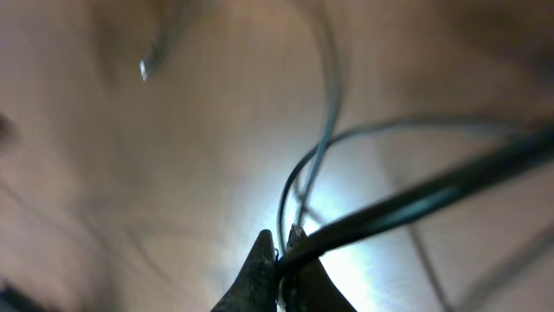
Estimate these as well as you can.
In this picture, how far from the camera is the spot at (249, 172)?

253 millimetres from the camera.

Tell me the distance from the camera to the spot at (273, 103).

Maybe 239 millimetres.

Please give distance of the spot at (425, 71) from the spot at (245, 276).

Looks like 190 millimetres.

